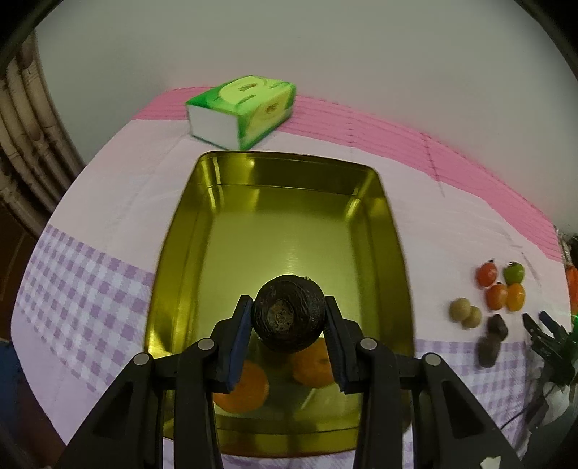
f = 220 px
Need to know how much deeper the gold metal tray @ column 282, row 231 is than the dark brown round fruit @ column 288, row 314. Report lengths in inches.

4.2in.

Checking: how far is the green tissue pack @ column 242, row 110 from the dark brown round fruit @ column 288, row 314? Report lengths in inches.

8.8in.

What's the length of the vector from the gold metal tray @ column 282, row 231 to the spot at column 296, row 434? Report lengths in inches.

7.1in.

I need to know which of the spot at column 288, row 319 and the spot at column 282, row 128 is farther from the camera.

The spot at column 282, row 128.

